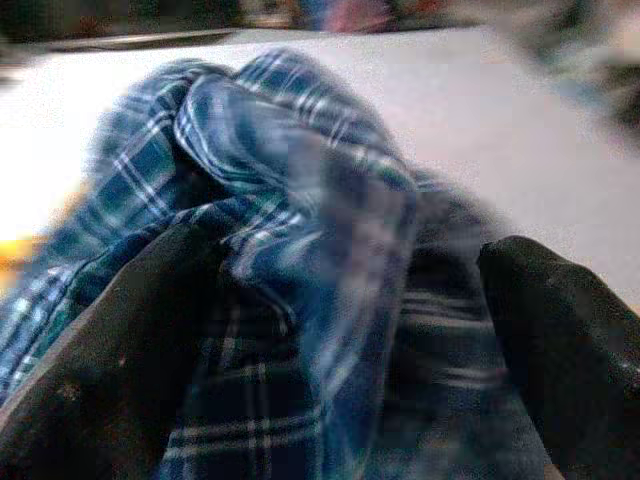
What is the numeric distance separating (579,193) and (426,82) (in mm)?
271

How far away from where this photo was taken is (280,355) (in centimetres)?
8.4

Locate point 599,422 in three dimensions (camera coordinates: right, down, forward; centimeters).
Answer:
(4.2, 2.8, 6.0)

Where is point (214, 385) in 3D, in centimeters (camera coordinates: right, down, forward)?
(-2.2, 3.1, 8.3)

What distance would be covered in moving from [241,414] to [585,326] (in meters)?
0.063

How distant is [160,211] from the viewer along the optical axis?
0.362ft

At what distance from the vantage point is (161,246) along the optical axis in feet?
0.267

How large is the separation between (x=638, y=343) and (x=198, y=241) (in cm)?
8.1

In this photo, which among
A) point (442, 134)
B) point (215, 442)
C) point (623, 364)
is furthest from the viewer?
point (442, 134)

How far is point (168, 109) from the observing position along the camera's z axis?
0.114m

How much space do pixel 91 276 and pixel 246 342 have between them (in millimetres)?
42

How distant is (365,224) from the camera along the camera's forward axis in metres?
0.083

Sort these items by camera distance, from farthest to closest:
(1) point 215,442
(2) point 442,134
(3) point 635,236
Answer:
(2) point 442,134 > (3) point 635,236 > (1) point 215,442

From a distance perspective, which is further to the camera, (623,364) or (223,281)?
(223,281)

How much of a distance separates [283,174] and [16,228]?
1.228 ft

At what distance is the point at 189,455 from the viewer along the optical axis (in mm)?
77

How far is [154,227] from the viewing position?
0.338 feet

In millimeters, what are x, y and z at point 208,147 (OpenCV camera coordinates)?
(-27, -22, 100)

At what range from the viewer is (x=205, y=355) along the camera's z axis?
0.087 m

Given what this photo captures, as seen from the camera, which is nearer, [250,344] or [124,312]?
[124,312]

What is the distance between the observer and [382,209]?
87mm

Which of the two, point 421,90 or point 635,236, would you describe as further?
point 421,90

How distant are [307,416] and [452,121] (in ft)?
1.472
